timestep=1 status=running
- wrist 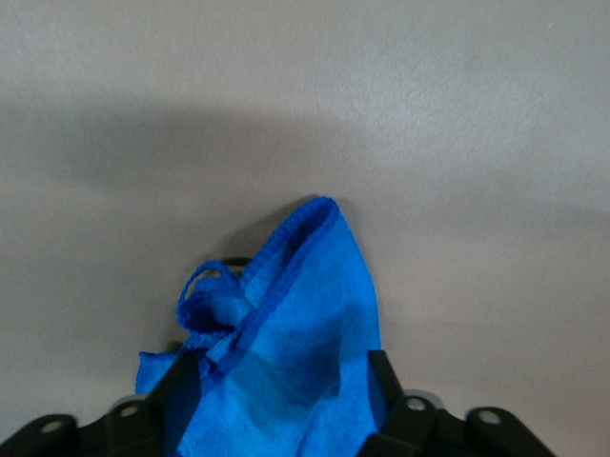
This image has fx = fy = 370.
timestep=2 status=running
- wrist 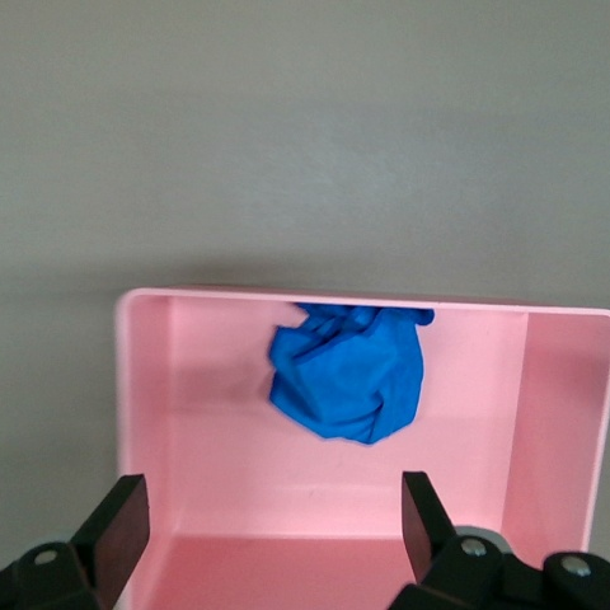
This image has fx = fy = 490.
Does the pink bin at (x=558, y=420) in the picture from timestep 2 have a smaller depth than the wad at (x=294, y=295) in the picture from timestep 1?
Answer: no
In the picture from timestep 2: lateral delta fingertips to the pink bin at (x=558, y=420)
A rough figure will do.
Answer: right 207 mm
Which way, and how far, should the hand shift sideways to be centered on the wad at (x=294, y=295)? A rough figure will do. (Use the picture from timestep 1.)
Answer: right 6 mm
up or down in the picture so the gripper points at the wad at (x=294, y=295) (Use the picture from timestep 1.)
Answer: up
